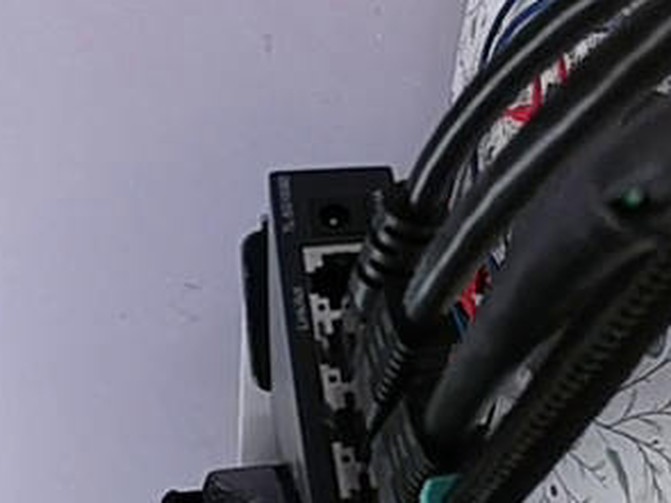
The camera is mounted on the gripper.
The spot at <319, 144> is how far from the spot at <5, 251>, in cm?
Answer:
about 32cm
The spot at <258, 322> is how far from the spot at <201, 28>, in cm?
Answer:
about 56cm
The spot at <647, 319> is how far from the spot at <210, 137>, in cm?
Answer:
about 71cm
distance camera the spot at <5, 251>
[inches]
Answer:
about 27in
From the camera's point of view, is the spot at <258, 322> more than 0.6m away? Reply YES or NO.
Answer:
NO
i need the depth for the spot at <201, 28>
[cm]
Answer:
about 73cm
